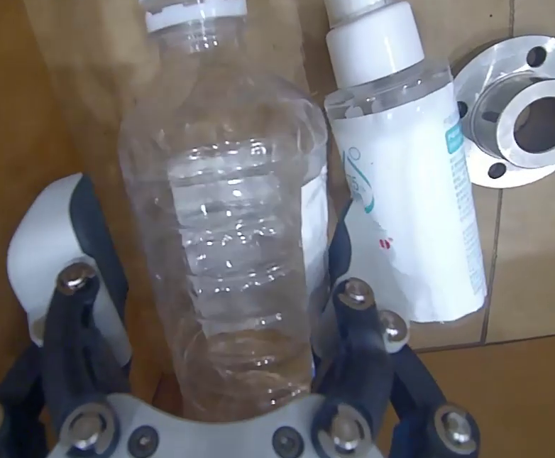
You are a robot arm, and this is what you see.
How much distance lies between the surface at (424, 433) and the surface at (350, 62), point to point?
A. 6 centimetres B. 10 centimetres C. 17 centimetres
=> B.
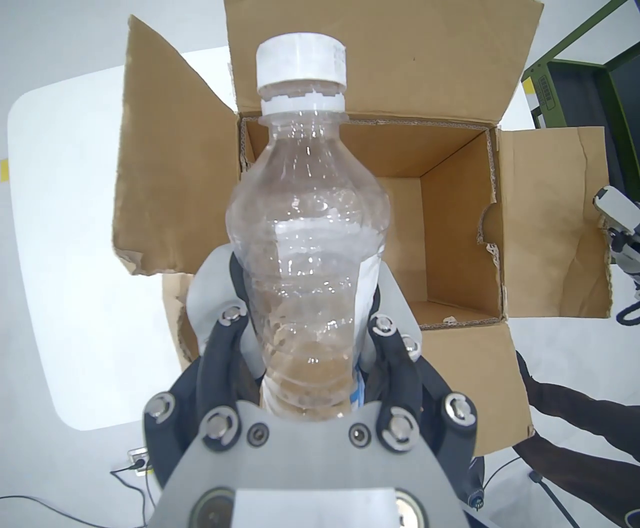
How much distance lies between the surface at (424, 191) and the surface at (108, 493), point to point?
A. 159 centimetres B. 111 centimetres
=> A.
